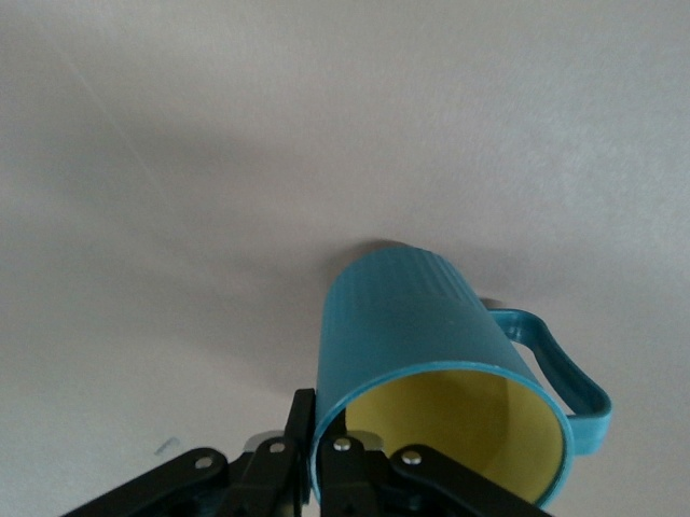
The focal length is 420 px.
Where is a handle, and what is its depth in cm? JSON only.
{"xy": [523, 327], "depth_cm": 20.4}
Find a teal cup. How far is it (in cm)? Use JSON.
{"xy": [423, 366], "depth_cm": 12.3}
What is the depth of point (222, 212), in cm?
21.6
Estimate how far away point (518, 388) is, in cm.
16.8
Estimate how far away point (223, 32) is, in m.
0.19
